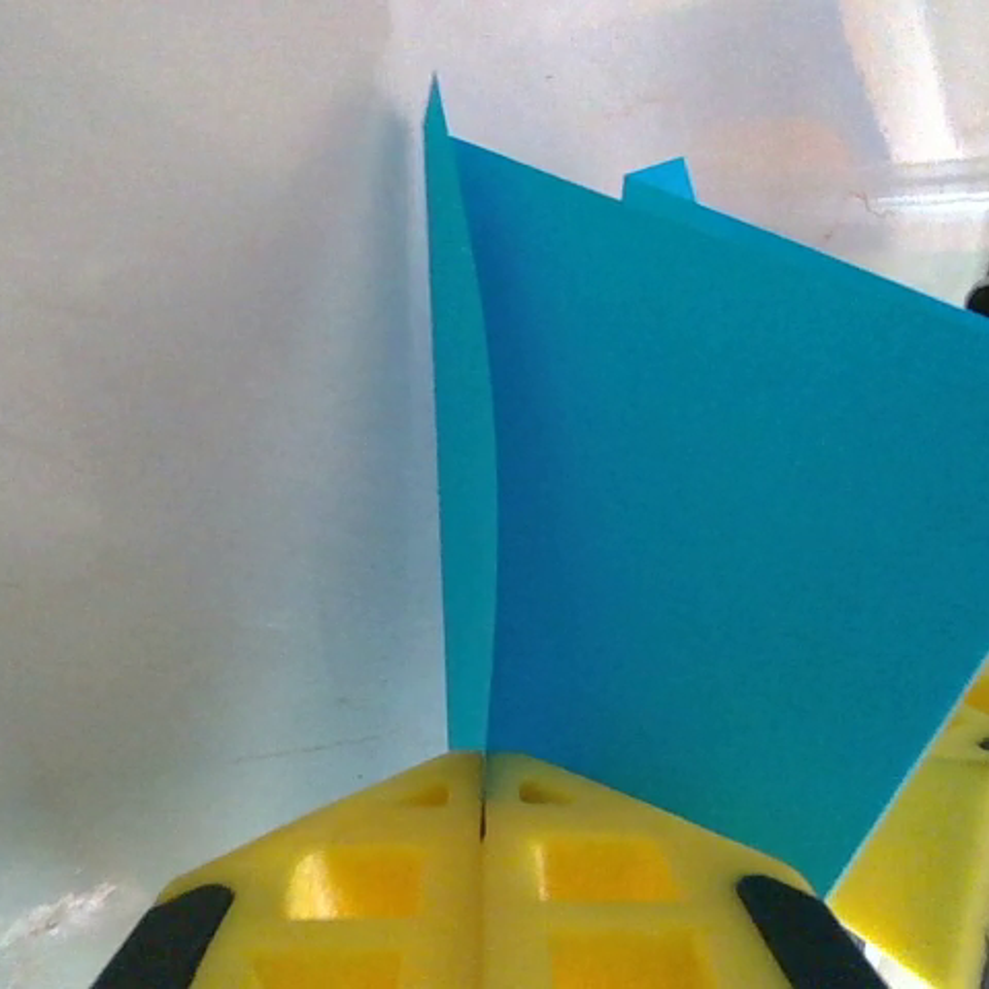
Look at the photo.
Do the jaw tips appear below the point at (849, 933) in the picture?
No.
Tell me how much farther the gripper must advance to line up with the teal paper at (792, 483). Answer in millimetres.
Roughly 16 mm ahead of the tips.
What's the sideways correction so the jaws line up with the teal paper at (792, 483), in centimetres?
3.5 cm to the right, more or less.
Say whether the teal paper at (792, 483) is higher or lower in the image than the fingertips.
In the image, the teal paper at (792, 483) appears higher than the fingertips.
